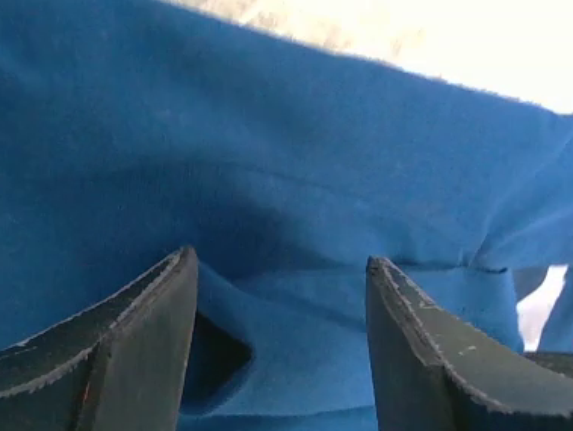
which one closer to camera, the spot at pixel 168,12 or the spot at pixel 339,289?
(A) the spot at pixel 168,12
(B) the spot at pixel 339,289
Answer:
A
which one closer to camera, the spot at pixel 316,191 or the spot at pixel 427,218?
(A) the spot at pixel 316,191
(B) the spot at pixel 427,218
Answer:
A
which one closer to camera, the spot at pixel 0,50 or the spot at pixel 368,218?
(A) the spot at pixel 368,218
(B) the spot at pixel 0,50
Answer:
B
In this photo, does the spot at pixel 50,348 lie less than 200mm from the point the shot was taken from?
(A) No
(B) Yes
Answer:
B
